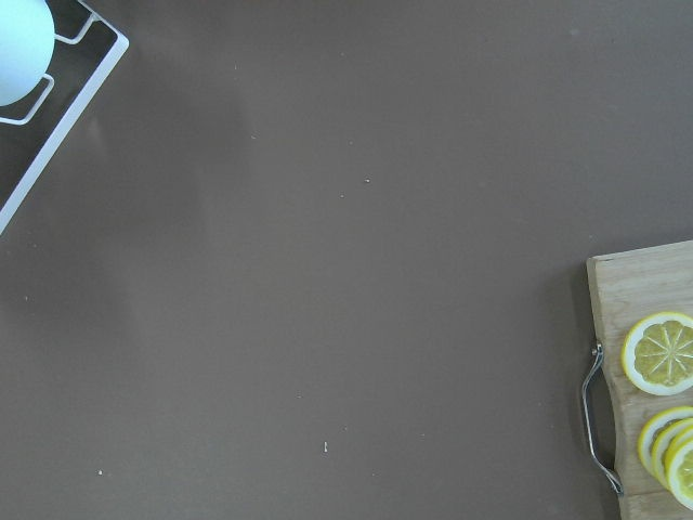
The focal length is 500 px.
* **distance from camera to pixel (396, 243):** 14.7 inches
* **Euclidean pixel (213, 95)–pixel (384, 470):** 12.3 inches
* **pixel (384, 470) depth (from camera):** 15.4 inches
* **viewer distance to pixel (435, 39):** 14.1 inches
